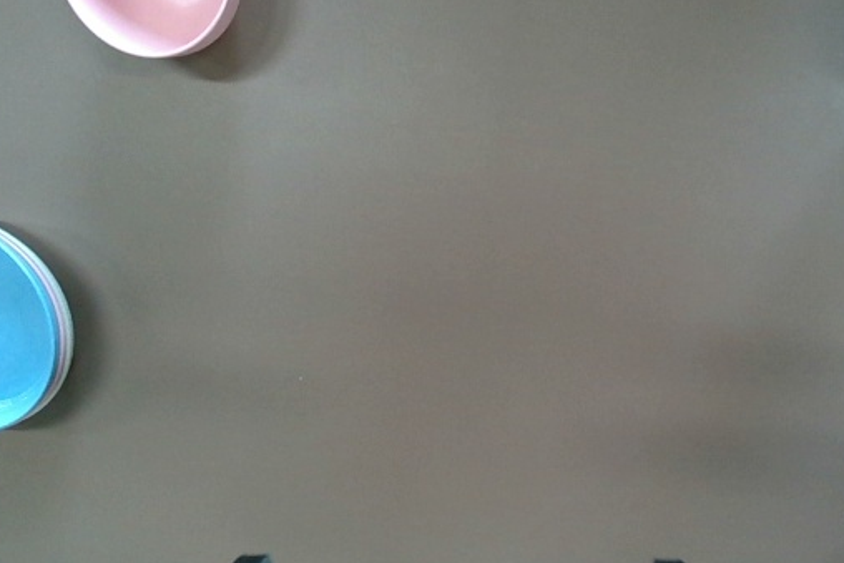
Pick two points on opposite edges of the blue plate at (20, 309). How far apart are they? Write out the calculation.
Real size ~ 15.7 cm
Edges: (22, 244), (22, 419)
Size in pixels = 419 - 244 = 175 px
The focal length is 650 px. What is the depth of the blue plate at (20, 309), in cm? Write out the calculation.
Distance = focal length * real size / size in pixels = 650 * 15.7 / 175 = 58.3 cm
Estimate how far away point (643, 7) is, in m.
0.505
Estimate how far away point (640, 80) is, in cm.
51.8
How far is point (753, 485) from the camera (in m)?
0.595
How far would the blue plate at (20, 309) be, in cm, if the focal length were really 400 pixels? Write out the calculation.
Distance = focal length * real size / size in pixels = 400 * 15.7 / 175 = 35.9 cm
